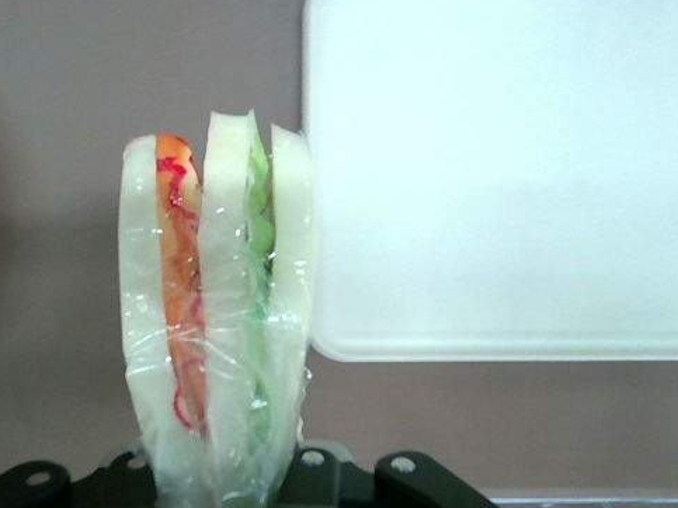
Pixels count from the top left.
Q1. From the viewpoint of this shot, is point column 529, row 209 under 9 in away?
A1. no

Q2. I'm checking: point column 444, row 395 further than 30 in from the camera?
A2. no

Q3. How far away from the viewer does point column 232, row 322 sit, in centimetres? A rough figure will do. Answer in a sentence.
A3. Point column 232, row 322 is at a depth of 13 cm.

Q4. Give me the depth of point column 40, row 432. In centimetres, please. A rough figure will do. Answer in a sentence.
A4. Point column 40, row 432 appears at a camera distance of 40 cm.

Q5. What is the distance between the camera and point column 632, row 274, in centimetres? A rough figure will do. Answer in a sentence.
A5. Point column 632, row 274 lies at roughly 40 cm from the camera.

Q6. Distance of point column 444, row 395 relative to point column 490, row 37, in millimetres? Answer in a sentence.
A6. A straight line from point column 490, row 37 to point column 444, row 395 would be 256 mm long.

